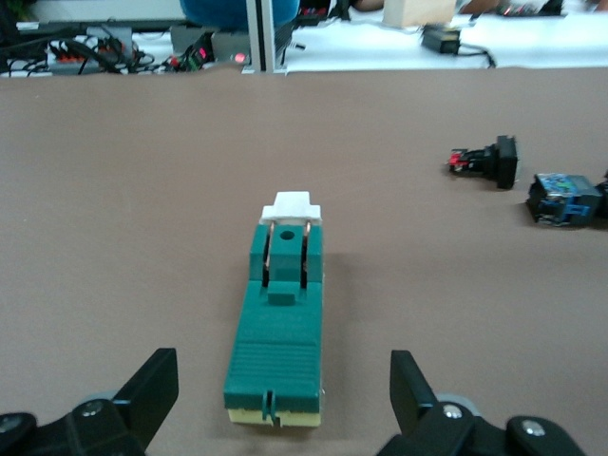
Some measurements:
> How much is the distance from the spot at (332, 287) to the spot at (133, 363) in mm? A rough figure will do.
The vector from the spot at (332, 287) to the spot at (133, 363) has a length of 129 millimeters.
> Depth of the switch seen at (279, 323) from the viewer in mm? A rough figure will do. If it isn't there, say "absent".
The camera sees the switch seen at (279, 323) at a depth of 189 millimeters.
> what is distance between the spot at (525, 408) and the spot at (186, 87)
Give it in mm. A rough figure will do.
Taking depth into account, the spot at (525, 408) and the spot at (186, 87) are 619 millimeters apart.
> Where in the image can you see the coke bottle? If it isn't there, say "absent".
absent
